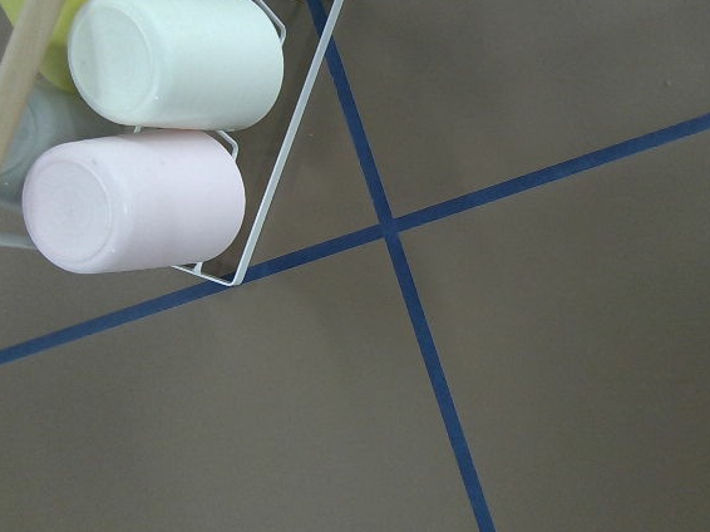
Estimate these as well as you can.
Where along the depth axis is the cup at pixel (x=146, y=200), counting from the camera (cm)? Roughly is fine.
The cup at pixel (x=146, y=200) sits about 26 centimeters away.
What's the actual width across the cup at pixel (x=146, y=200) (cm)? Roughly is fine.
It's about 6 centimeters across.
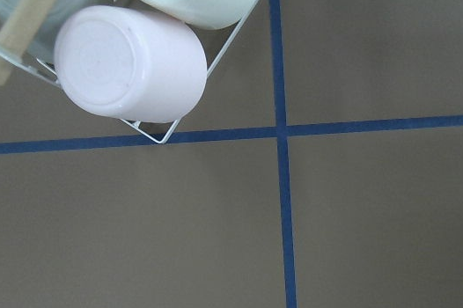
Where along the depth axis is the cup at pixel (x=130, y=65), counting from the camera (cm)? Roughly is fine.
The cup at pixel (x=130, y=65) sits about 22 centimeters away.
